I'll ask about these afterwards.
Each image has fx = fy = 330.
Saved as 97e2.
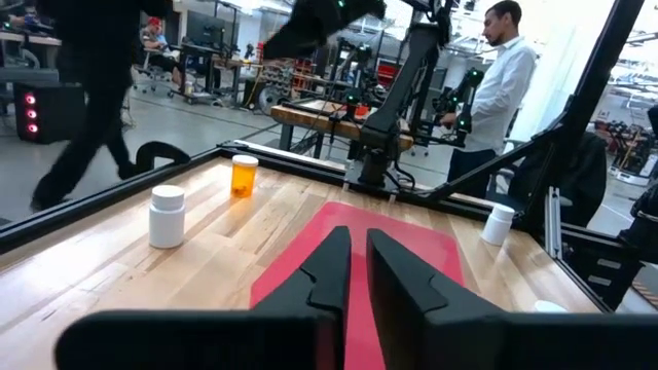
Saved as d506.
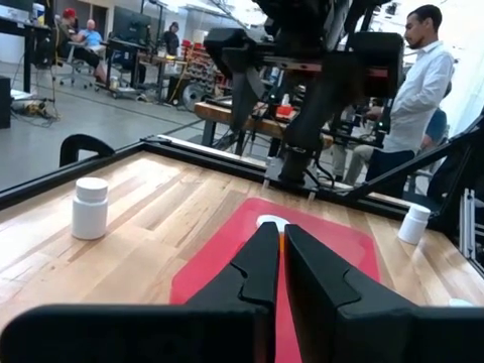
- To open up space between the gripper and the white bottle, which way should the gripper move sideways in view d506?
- Right
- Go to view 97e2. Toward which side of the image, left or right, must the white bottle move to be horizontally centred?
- Right
